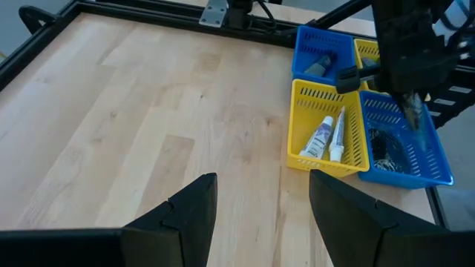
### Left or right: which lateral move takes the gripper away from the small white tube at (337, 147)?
Left.

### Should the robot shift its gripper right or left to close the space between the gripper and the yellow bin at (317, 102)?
Right.

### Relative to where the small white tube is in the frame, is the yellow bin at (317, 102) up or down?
Up.

